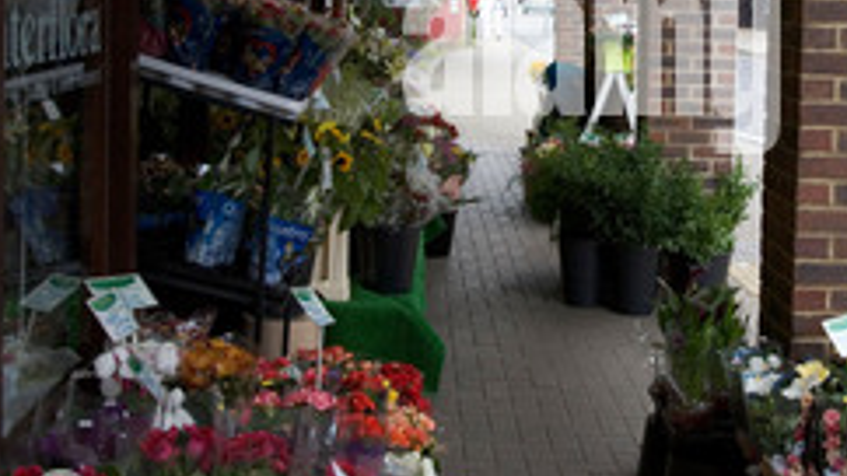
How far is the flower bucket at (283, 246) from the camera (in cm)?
395.3
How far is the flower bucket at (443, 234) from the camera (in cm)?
793.8
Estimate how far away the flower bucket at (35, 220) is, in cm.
310.7
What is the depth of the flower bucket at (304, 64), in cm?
380.5
